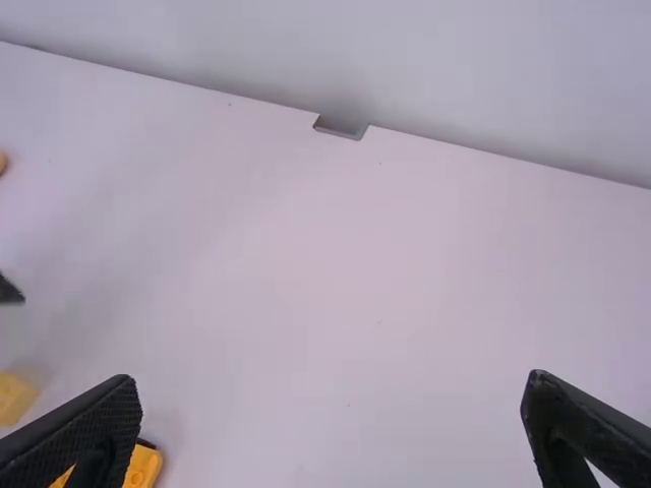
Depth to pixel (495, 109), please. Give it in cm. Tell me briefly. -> The camera is separated from pixel (495, 109) by 43.3 cm.
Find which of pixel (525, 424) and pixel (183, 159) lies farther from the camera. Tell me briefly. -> Of pixel (525, 424) and pixel (183, 159), the one with the larger depth is pixel (183, 159).
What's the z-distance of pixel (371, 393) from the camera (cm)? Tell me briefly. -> The range from the camera to pixel (371, 393) is 31.7 cm.
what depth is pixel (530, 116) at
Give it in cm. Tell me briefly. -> From where the picture was taken, pixel (530, 116) is about 42.3 cm away.
